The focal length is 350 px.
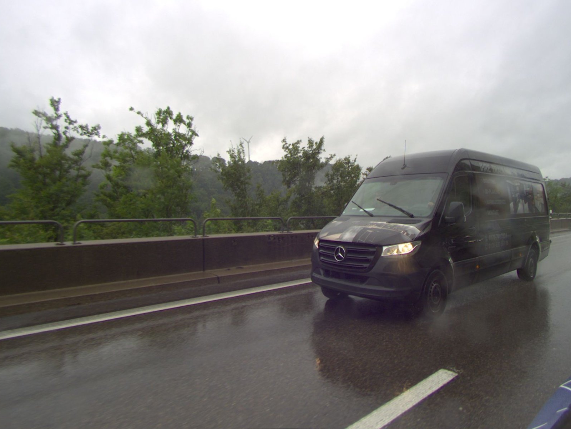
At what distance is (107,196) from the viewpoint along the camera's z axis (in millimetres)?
18720

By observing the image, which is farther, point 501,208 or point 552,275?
point 552,275

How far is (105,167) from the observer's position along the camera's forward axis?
62.0 feet

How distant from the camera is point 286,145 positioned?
1905 cm

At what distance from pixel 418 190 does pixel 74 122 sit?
57.9ft

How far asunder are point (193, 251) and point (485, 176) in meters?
5.82

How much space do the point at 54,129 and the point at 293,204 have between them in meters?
12.4

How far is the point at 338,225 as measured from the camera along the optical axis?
5.74 meters

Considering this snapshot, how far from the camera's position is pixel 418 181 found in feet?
23.6

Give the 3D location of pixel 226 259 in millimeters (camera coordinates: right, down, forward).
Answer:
(-1341, 966, 8031)

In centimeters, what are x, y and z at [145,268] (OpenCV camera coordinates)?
(-270, 100, 689)

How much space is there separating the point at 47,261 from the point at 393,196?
6.32 m

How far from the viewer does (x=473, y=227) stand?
18.2 ft

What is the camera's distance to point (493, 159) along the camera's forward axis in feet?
22.0

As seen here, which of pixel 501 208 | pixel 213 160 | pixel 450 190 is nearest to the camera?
pixel 450 190

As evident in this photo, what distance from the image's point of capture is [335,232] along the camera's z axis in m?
5.65

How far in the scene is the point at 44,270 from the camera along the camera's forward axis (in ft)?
19.0

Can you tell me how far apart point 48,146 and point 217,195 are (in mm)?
8069

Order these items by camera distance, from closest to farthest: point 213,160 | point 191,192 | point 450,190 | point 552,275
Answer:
1. point 450,190
2. point 552,275
3. point 191,192
4. point 213,160

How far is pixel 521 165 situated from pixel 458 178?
2.97 m

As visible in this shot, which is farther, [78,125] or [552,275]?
[78,125]

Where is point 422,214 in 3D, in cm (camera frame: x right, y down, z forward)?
(195, 0, 502)
